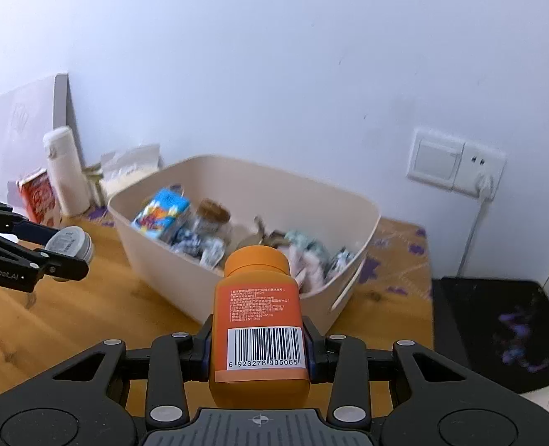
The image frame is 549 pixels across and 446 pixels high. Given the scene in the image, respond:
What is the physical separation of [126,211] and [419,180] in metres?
0.476

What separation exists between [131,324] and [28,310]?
0.596 feet

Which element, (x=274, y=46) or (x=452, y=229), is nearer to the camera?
(x=274, y=46)

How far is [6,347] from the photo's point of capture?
0.894ft

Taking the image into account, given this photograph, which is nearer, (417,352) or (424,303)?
(417,352)

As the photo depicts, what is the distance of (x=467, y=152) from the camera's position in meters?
0.453

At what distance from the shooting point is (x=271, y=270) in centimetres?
12.8

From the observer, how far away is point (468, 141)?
44.7cm

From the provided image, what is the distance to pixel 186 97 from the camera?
564 mm

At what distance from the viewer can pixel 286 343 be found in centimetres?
9.6

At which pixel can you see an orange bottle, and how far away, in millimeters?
[259, 317], 103 millimeters

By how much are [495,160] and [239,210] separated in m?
0.455

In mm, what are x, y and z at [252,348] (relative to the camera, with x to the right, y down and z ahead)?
(-7, 40, 94)

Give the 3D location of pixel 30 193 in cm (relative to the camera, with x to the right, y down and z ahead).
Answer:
(-41.6, -6.2, 41.3)

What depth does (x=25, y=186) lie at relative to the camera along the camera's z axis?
401mm

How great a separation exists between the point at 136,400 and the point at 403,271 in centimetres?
38.8

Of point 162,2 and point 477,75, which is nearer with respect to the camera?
point 477,75

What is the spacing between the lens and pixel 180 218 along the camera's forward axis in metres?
0.324
